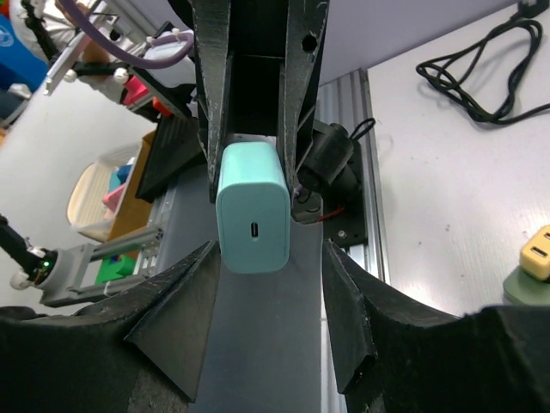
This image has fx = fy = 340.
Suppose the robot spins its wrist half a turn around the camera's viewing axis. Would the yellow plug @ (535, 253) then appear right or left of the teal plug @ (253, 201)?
Left

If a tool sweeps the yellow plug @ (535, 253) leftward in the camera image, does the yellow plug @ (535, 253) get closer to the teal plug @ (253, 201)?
Yes

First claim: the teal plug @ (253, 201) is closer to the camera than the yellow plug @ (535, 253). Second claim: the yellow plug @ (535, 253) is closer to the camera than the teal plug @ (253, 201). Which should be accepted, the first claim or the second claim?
The first claim

